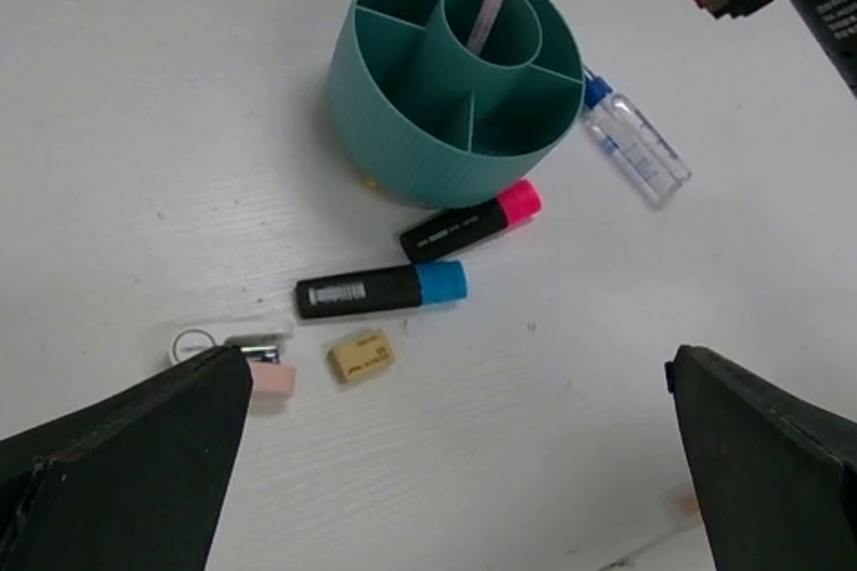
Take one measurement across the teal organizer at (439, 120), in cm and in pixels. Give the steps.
Physical span ≈ 14.4 cm
Edges: (341, 36), (570, 125)
Apparent span = √((570 - 341)² + (125 - 36)²) = 246 px
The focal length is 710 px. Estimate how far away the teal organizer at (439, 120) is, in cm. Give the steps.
Distance = focal length · physical span / apparent span = 710 · 14.4 / 246 = 41.6 cm
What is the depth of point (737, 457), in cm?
11.3
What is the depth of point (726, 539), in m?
0.119
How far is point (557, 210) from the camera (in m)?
0.521
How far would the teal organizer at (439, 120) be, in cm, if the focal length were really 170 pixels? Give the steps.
Distance = focal length · physical span / apparent span = 170 · 14.4 / 246 = 10.0 cm
